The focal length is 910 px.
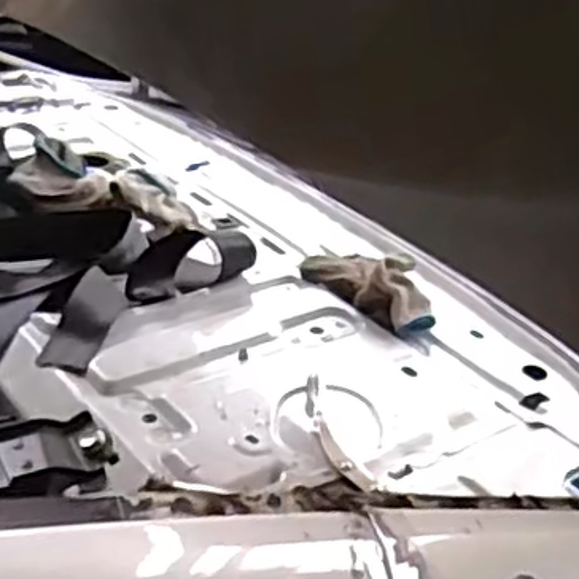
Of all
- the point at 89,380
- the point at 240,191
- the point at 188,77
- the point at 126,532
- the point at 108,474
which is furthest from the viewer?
the point at 240,191

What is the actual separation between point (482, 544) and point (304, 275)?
1.726 ft

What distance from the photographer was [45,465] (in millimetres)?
651

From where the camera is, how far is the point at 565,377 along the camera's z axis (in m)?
0.785

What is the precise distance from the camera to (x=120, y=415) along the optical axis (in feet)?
2.300

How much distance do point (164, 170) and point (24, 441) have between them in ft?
1.864

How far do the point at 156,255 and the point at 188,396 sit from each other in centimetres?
22.9

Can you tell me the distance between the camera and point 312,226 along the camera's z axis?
102.6cm

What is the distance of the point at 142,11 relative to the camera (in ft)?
3.385

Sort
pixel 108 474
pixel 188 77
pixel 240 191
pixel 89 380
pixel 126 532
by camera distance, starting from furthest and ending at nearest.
1. pixel 240 191
2. pixel 188 77
3. pixel 89 380
4. pixel 108 474
5. pixel 126 532

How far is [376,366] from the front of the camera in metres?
0.769

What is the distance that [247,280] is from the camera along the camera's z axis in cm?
89.6

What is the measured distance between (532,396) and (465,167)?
0.223 m

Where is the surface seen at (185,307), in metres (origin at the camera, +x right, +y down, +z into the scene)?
(-0.094, 0.017, 0.848)

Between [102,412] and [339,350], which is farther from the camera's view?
[339,350]

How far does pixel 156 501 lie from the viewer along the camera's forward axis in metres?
0.347

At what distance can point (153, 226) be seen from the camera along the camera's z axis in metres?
0.993

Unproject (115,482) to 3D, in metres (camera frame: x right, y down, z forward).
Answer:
(-0.121, 0.136, 0.656)

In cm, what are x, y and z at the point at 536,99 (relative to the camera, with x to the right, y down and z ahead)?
(16.9, -12.9, 60.3)

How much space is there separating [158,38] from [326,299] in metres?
0.368

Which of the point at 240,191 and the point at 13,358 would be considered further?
the point at 240,191

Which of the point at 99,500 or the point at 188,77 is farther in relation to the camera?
the point at 188,77

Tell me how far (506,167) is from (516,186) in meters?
0.015
